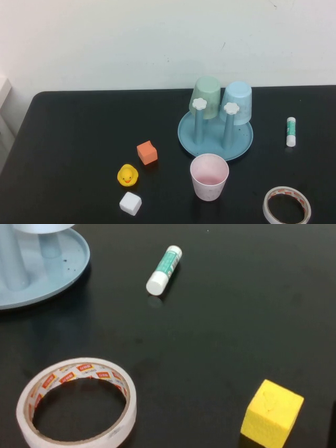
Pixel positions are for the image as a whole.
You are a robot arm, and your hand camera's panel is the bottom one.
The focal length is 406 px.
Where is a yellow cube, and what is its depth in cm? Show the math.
Location: (271, 416)
Opposite edges: (257, 443), (284, 387)
Apparent span = √((284 - 257)² + (443 - 387)²) = 62 px
Physical span ≈ 5.3 cm
Depth = focal length · physical span / apparent span = 406 · 5.3 / 62 = 34.7 cm
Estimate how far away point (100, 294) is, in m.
0.488
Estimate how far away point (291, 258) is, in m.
0.584
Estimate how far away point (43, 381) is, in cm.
36.5
